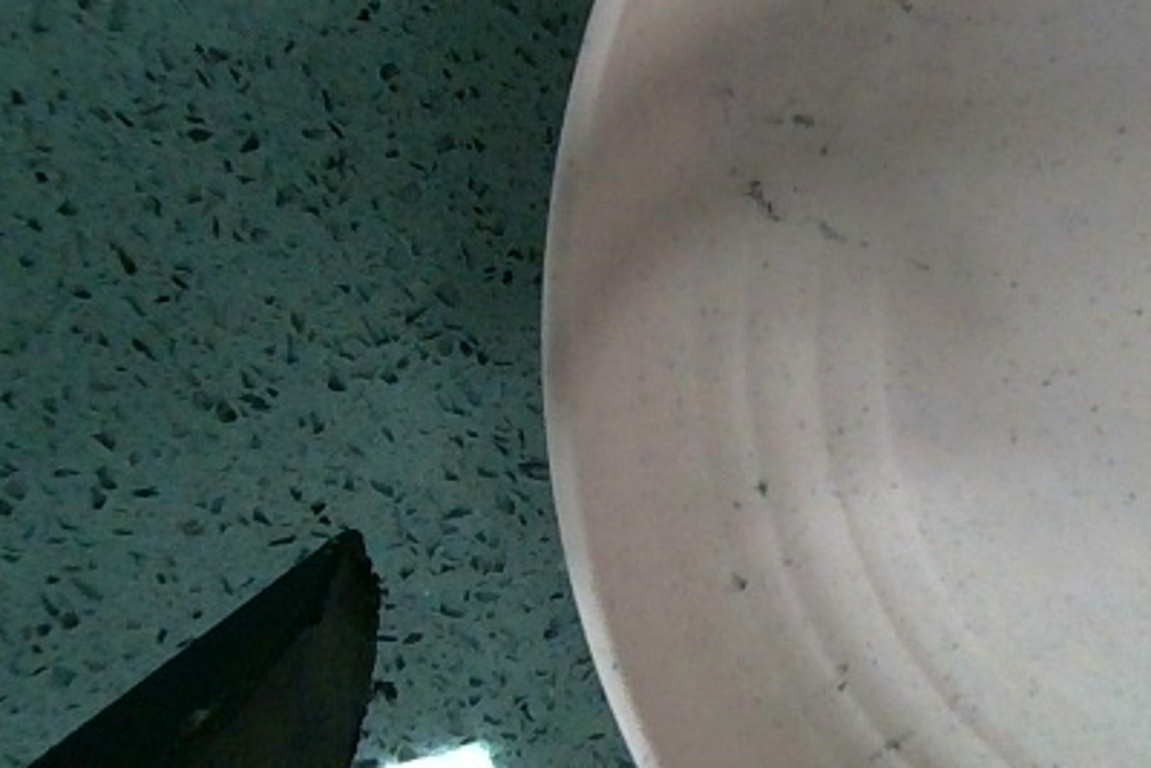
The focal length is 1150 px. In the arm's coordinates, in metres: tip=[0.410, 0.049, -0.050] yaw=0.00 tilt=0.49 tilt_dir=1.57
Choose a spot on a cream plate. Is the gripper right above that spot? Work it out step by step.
Cream plate: at (1112, 188)
Going straight down, the gripper lands at: (812, 500)
Gap right in the picture ≈ 0.036 m
Gap up in the picture ≈ 0.039 m
Picture right, in the arm's axes = (cos(yaw), sin(yaw)) = (cos(0.00), sin(0.00)) = (1.000, 0.000)
Picture up, in the arm's axes = (-sin(yaw), cos(yaw)) = (0.000, 1.000)
Move = gap right × picture right + gap up × picture up = 0.036 × (1.000, 0.000) + 0.039 × (0.000, 1.000) = (0.036, 0.039) m
Goal = tip + move = (0.410, 0.049) + (0.036, 0.039) = (0.446, 0.088) m
Length of the move = √(0.036² + 0.039²) = 0.053 m
Lined up (within 0.02 m)? 0.053 ≥ 0.02, so no
